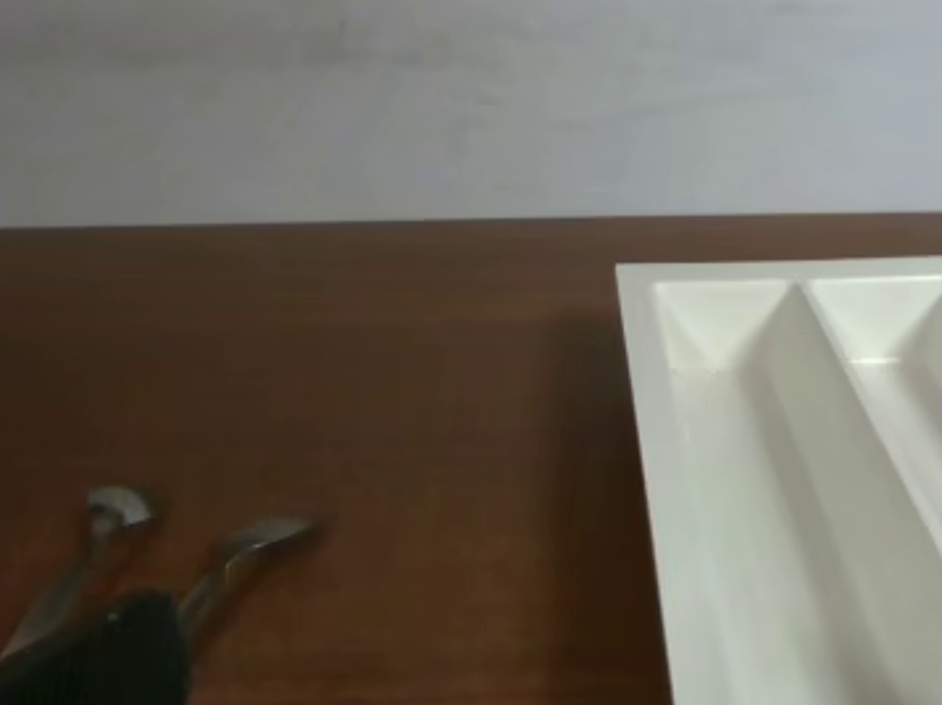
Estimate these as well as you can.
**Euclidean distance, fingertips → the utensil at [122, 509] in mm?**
Approximately 327 mm

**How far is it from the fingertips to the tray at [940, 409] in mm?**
Approximately 368 mm

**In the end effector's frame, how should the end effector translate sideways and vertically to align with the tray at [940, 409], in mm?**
Right 171 mm; down 149 mm

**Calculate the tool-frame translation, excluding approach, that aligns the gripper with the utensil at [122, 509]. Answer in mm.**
Left 196 mm; down 151 mm

